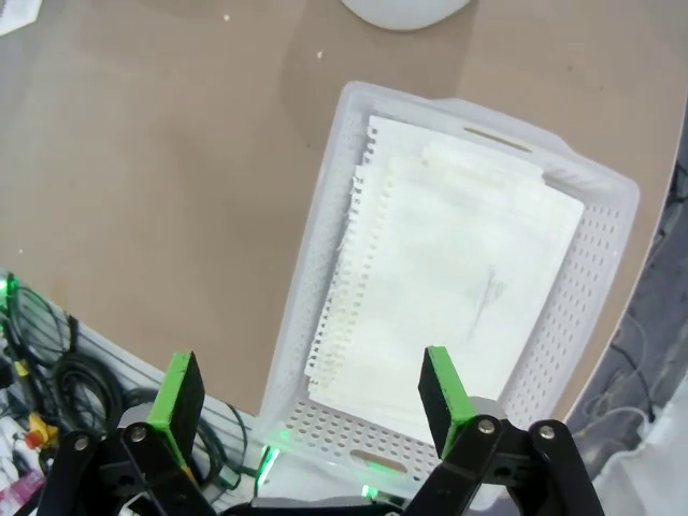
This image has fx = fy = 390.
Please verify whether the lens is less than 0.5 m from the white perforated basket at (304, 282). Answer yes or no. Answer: Yes
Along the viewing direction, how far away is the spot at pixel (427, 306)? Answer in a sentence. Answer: The distance from the camera to the spot at pixel (427, 306) is 0.328 m.
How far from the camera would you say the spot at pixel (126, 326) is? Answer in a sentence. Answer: The depth of the spot at pixel (126, 326) is 0.401 m.
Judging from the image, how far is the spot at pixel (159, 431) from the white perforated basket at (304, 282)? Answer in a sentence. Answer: The spot at pixel (159, 431) and the white perforated basket at (304, 282) sit about 0.191 m from each other.
